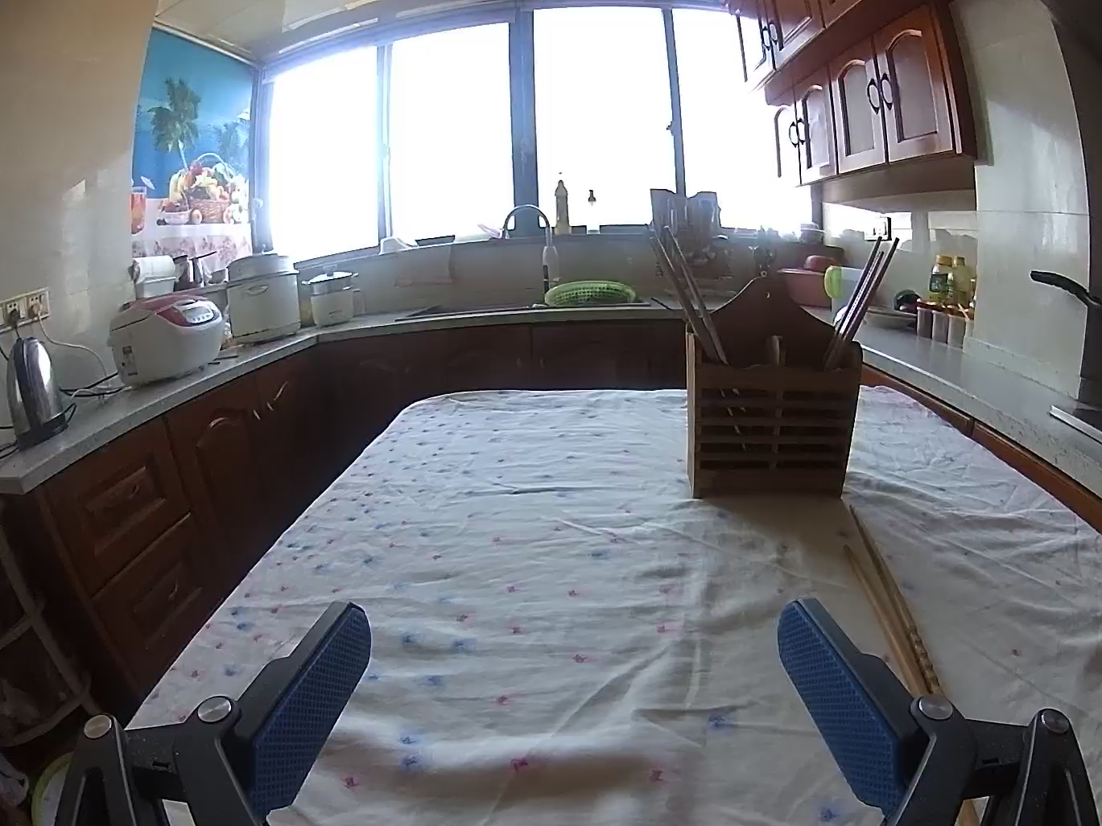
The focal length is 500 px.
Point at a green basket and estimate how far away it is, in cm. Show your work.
Position in the image: (577, 293)
Endpoints: (545, 295), (635, 291)
Apparent span = sqrt((635 - 545)**2 + (295 - 291)**2) = 90 px
Actual span ~ 29.5 cm
Depth = focal length * actual span / apparent span = 500 * 29.5 / 90 = 163.9 cm
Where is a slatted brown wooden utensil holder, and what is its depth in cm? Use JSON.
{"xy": [765, 428], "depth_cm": 41.3}
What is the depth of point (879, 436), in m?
0.559
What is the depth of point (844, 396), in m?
0.390
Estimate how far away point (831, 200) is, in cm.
187.0
